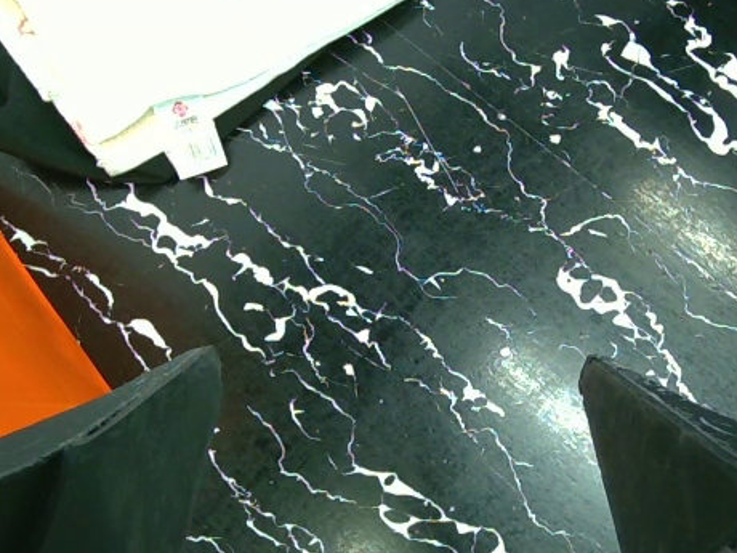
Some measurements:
Okay, how far behind the point at column 665, row 419 does the point at column 571, row 84 sit? [centimetres]
Answer: My estimate is 29.0 cm.
Tell me how far it is between the point at column 531, row 180 and the point at column 77, row 448. [centimetres]
Answer: The distance is about 33.2 cm.
How far into the scene is the point at column 431, row 18, counting from the camera? [centimetres]
Answer: I'd say 40.9 cm.
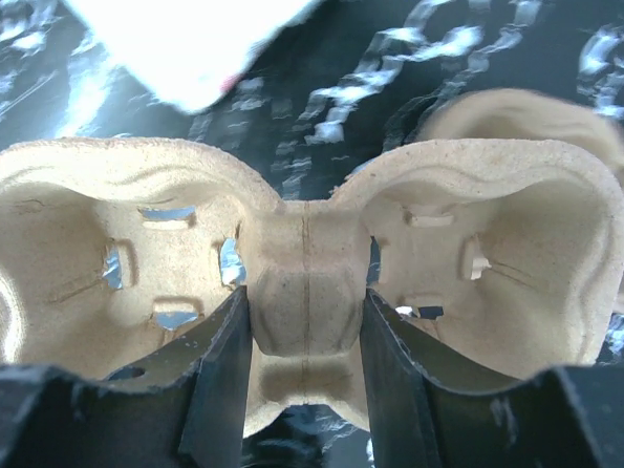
Tell me how far it is between the point at column 44, row 462 and the point at column 420, row 62. [centimetres]
Answer: The distance is about 26.9 cm.
How far into the scene is the point at column 44, row 462, counting from the camera? [centimetres]
Answer: I'd say 3.4 cm.
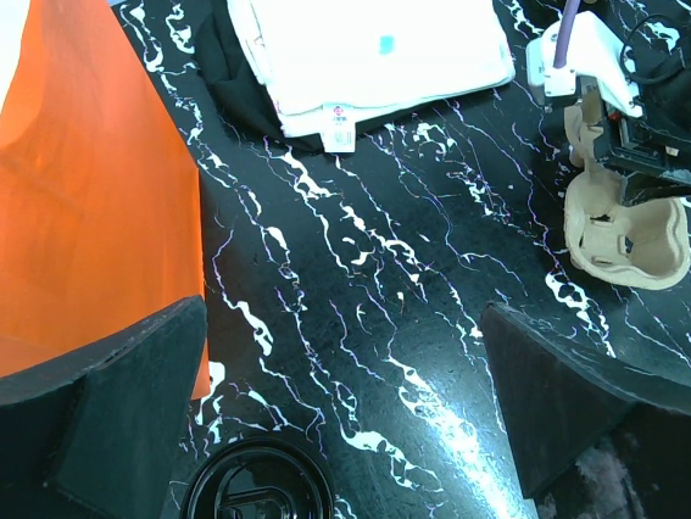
Tell me how far it is between the point at column 568, row 409 and the point at column 474, row 193. [centimetres]
Answer: The distance is about 37.8 cm.
How far into the scene is the point at column 107, row 28, counting from the camera? [centimetres]
Answer: I'd say 25.3 cm.
